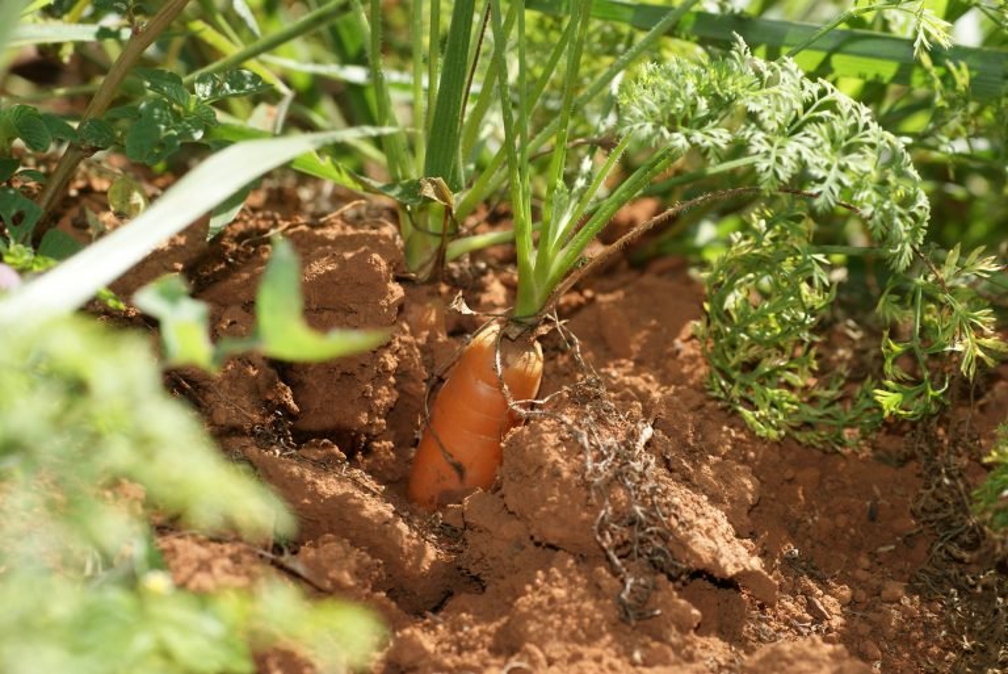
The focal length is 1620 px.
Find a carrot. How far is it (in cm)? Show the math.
Position in the image: (473, 419)
Edges: (425, 509), (521, 338)
Apparent size = sqrt((521 - 425)^2 + (509 - 338)^2) = 196 px
True size ≈ 6.6 cm
Depth = focal length * true size / apparent size = 1620 * 6.6 / 196 = 54.6 cm
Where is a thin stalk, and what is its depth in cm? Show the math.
Position in the image: (634, 238)
Edges: (537, 312), (757, 188)
Apparent size = sqrt((757 - 537)^2 + (312 - 188)^2) = 253 px
True size ≈ 8.2 cm
Depth = focal length * true size / apparent size = 1620 * 8.2 / 253 = 52.5 cm
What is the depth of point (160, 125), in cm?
52.0
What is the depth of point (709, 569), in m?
0.488
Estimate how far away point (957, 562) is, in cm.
54.4
